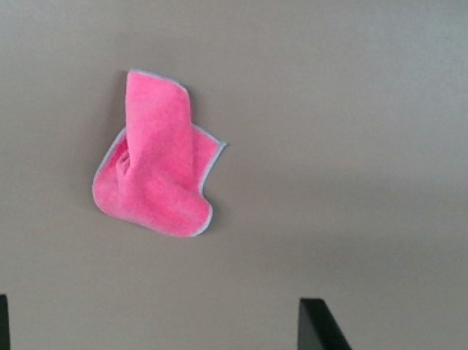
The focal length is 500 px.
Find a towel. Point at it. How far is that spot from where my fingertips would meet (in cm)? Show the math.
Where the fingertips would meet: at (158, 308), depth: about 16.4 cm
Towel: at (154, 168), depth: about 54.6 cm
Ahead = object depth - fingertip depth = 54.6 - 16.4 = 38.2 cm
Right of the fingertips: about -2.9 cm
Down from the fingertips: about -1.6 cm
Straight-line distance = sqrt(ahead^2 + right^2 + down^2) = sqrt(38.2^2 + (-2.9)^2 + (-1.6)^2) = 38.3 cm
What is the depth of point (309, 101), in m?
0.59
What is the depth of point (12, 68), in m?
0.57
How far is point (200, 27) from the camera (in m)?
0.57
